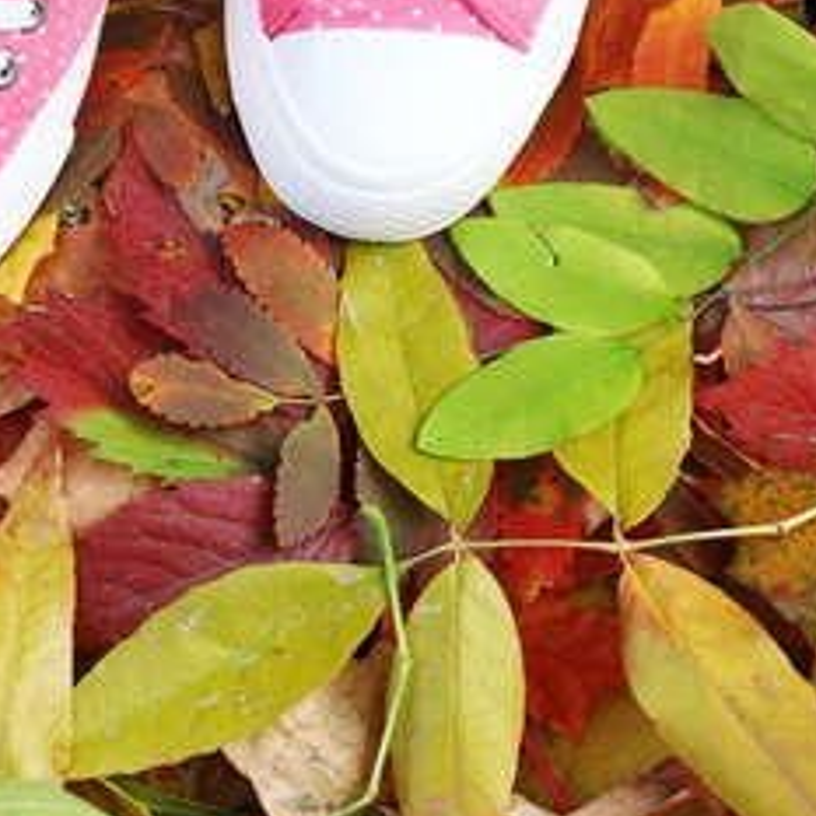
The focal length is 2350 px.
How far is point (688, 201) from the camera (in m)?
0.702
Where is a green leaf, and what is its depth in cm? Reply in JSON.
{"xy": [222, 663], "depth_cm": 63.6}
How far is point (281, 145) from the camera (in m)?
0.696
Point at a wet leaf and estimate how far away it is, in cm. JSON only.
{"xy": [744, 719], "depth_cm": 62.0}
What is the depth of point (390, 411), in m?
0.668
